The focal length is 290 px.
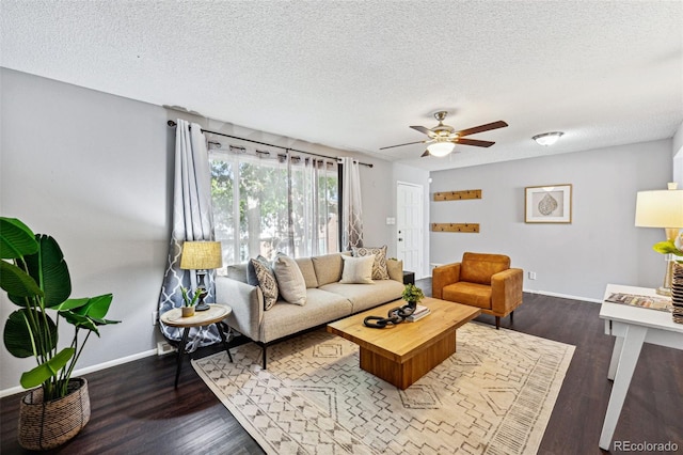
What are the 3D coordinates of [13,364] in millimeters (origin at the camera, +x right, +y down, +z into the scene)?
(-2506, 1047, 2188)

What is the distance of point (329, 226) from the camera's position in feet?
14.4

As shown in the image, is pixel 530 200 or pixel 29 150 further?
pixel 530 200

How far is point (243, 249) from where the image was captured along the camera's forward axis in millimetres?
3441

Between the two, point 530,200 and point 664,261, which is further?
point 530,200

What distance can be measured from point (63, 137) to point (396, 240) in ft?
15.9

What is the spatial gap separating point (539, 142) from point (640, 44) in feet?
6.83

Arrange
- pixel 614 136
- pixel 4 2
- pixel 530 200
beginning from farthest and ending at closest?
pixel 530 200 > pixel 614 136 > pixel 4 2

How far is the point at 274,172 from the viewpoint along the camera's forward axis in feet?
12.2

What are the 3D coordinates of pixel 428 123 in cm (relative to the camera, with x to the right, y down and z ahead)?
(101, -121, 333)

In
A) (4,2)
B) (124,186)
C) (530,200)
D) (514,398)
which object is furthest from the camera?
(530,200)

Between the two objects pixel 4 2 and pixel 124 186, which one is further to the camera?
pixel 124 186

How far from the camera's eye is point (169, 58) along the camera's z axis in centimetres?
200

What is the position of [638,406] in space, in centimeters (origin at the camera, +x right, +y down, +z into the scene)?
(206, 124, 199)

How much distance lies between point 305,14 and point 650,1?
1.80 metres

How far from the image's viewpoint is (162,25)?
166cm

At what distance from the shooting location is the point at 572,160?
15.4 ft

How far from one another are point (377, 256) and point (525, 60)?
2702 millimetres

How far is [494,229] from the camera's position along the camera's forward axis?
18.1 ft

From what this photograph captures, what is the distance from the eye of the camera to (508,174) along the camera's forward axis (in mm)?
5336

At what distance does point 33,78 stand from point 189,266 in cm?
187

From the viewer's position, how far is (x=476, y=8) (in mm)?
1537

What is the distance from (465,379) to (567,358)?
3.78 feet
